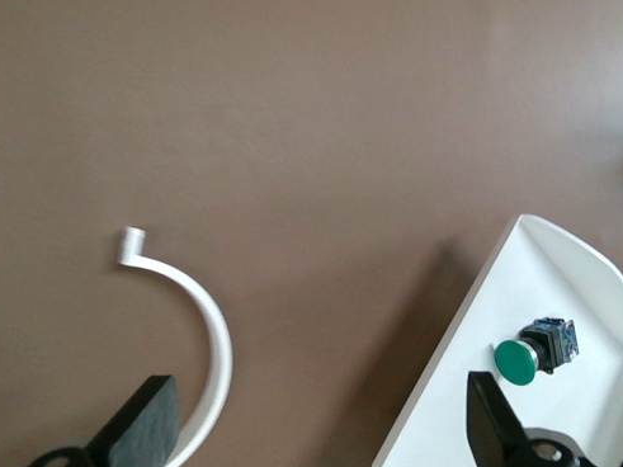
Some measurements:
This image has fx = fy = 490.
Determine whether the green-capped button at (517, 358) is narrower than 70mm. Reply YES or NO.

YES

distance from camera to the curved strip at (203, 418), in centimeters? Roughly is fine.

approximately 35cm

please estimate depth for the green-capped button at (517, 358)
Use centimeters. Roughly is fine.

approximately 40cm

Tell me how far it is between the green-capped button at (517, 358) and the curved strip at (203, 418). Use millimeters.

approximately 249mm

